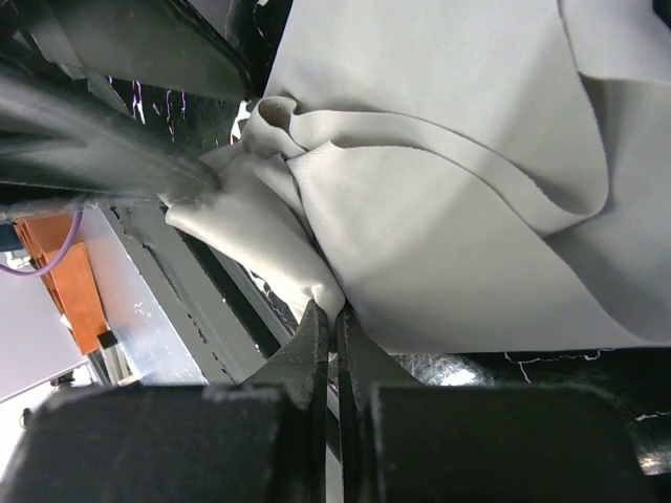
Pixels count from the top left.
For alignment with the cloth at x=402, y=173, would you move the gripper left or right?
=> right
